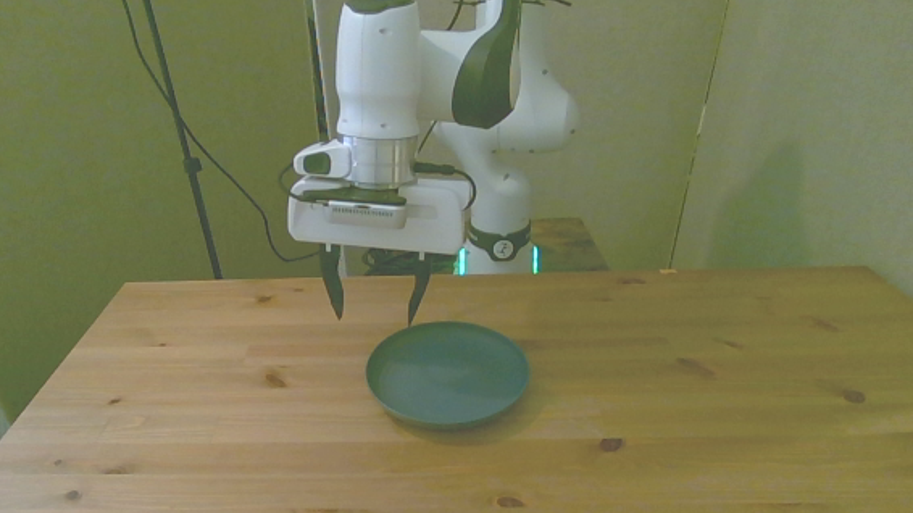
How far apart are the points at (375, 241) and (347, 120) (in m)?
0.14
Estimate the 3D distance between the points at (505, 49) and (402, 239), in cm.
22.4
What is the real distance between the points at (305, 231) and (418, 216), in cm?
13.2
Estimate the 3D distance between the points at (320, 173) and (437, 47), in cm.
18.1
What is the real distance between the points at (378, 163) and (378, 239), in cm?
9.4
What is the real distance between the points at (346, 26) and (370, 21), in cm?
2.6
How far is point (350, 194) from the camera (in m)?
0.69
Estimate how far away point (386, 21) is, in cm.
58.7
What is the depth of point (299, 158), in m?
0.67
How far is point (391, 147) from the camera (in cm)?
63.9
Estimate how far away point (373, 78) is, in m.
0.60
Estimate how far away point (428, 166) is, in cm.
67.5
